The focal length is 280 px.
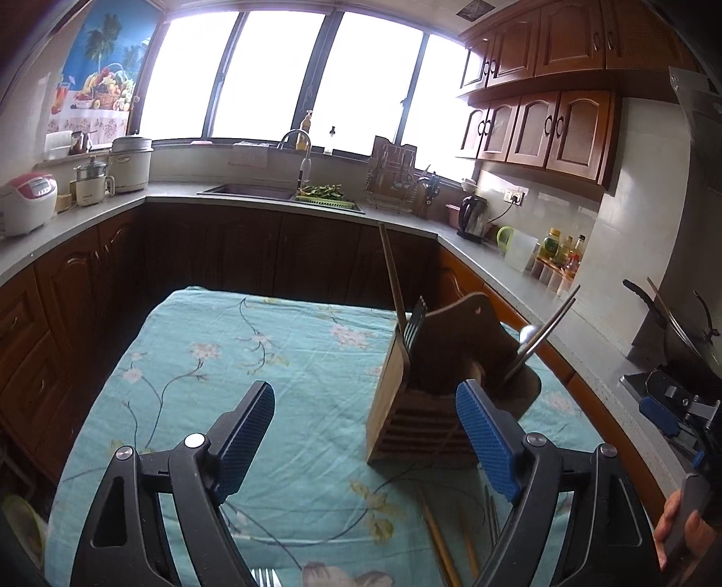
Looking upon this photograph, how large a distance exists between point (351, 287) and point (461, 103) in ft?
4.93

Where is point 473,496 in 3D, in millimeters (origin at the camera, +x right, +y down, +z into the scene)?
(115, 201, 240)

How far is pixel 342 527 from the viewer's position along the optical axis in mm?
192

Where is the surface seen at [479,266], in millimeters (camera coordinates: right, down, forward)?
(396, -144, 930)

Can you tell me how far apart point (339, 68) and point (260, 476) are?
6.321ft

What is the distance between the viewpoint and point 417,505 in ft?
0.74

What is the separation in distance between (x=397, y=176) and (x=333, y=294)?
765 millimetres

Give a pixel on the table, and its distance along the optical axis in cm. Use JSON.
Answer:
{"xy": [235, 361], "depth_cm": 33.7}

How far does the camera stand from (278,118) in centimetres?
143.1

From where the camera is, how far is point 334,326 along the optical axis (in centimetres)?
46.3

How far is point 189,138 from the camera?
137.4cm

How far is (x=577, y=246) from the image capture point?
1.03 metres

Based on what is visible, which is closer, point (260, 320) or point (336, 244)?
point (260, 320)

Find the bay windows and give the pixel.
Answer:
(289, 72)

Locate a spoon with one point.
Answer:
(527,335)

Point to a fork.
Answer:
(413, 328)

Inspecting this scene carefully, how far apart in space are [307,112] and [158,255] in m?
1.18

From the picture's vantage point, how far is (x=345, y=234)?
1.09m

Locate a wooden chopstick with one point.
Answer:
(391,276)

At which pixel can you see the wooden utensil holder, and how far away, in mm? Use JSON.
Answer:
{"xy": [429, 398], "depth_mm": 226}

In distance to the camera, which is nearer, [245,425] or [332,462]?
[245,425]

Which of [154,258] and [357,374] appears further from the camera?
[154,258]

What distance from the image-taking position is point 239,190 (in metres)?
1.38
